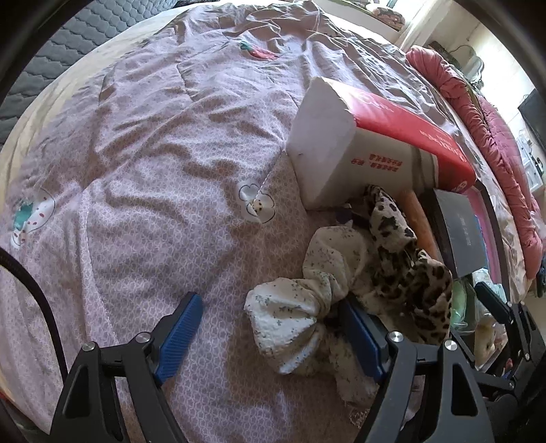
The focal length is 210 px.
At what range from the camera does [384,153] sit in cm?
10.2

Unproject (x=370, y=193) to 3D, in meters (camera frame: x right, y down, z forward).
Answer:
(0.059, -0.027, 0.113)

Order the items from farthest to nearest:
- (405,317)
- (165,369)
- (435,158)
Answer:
(435,158) > (405,317) > (165,369)

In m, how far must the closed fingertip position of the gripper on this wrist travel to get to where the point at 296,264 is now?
0.025

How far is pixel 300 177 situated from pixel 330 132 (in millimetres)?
50

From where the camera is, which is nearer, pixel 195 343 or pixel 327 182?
pixel 195 343

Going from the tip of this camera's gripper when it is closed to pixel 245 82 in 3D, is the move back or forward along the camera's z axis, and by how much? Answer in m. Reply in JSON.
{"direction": "forward", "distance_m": 0.066}

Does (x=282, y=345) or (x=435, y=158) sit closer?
(x=282, y=345)

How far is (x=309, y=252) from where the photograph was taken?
117 mm

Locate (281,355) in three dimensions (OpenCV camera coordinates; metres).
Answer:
(0.005, 0.055, 0.088)

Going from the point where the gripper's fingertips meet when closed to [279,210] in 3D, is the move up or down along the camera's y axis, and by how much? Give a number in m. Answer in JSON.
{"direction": "up", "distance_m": 0.054}

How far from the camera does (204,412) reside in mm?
84

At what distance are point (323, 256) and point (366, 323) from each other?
4.2cm

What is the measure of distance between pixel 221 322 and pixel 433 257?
0.488ft

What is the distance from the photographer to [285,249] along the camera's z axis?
0.448 feet

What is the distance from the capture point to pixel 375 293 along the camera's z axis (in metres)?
0.095

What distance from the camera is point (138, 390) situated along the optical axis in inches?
1.70

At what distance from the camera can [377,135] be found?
3.65 inches

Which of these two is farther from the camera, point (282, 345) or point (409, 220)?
point (409, 220)

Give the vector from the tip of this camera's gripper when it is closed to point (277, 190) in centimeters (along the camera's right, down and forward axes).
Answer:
(0.5, -6.9, 1.9)

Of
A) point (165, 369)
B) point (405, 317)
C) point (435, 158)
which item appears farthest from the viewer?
point (435, 158)

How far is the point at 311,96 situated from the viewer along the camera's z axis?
12.3 cm

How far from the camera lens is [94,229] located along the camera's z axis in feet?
0.341

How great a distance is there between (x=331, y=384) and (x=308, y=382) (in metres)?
0.019

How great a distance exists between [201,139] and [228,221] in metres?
0.077

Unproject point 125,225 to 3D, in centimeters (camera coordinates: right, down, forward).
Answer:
(-9.4, -0.9, 11.2)

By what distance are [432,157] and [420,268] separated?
0.088 m
